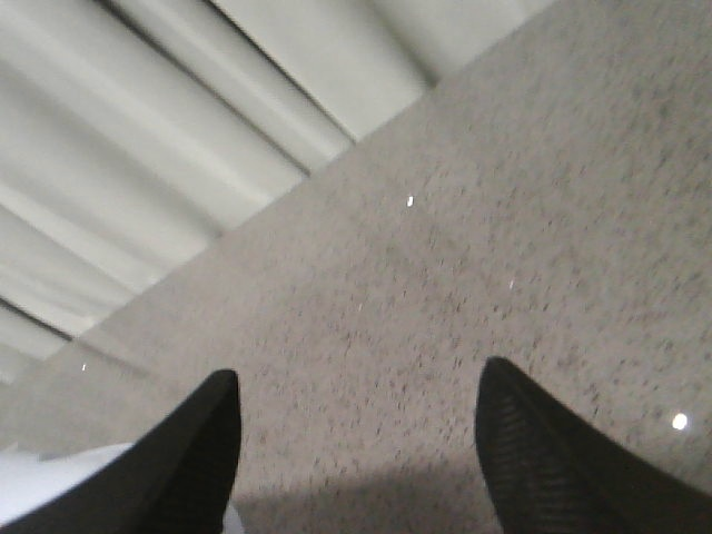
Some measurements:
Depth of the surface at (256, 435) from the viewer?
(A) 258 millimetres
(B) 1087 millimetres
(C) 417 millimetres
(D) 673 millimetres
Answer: C
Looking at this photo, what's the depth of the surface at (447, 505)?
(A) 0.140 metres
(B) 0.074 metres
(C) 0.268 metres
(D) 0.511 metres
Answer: C
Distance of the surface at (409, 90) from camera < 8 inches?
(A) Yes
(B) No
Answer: B
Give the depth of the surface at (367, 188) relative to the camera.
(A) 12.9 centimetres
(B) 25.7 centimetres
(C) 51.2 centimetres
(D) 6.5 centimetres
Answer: C
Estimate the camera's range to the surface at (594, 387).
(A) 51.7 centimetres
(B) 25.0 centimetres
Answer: B
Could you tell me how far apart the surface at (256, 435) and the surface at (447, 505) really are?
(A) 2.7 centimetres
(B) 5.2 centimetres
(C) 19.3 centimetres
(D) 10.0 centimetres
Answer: C
